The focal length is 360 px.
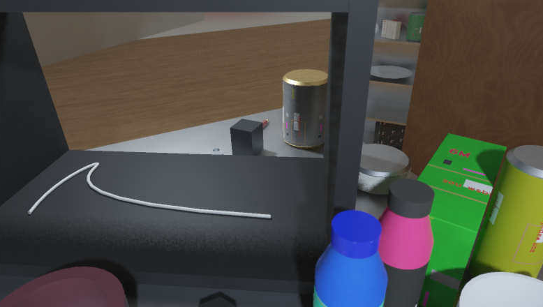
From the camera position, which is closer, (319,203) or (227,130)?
(319,203)

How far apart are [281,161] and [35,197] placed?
1.034 ft

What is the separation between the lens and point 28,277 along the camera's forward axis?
1.201ft

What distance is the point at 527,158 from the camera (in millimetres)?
283

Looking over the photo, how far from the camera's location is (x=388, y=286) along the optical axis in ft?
0.891

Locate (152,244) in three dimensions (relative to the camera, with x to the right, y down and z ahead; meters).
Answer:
(-0.123, 0.094, 0.378)

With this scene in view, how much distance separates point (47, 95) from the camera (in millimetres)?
516

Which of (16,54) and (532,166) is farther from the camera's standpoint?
(16,54)

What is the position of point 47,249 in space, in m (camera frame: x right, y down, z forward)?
(-0.228, 0.098, 0.376)

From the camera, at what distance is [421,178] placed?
0.325m

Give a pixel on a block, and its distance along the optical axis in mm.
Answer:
(247, 137), 544 mm

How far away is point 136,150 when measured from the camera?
59.3 centimetres

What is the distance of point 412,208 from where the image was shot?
24.1 centimetres

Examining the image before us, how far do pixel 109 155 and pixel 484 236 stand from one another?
49.2 centimetres

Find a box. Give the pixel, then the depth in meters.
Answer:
[456,212], 0.283 meters

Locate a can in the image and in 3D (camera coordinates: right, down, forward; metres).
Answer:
[382,168], at (0.141, 0.019, 0.461)

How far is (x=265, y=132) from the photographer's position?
2.094 feet

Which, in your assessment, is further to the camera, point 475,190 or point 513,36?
point 513,36

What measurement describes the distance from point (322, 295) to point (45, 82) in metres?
0.481

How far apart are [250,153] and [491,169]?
1.062 ft
